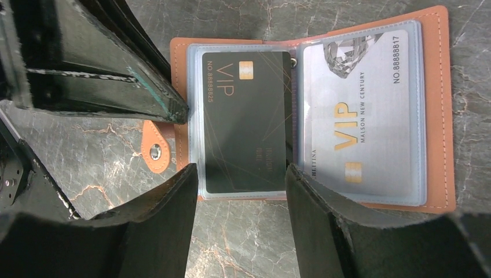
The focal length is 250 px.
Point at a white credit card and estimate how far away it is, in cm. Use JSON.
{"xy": [362, 92], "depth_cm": 13.7}
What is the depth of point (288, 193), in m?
0.14
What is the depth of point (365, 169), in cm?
13.7
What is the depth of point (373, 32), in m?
0.14
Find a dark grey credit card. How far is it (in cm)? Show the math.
Location: (246, 76)
Edge pixels: (246, 52), (250, 191)
Apparent size = √((250 - 246)² + (191 - 52)²) = 139 px
Real size ≈ 8.3 cm
Distance = focal length · real size / apparent size = 250 · 8.3 / 139 = 14.9 cm
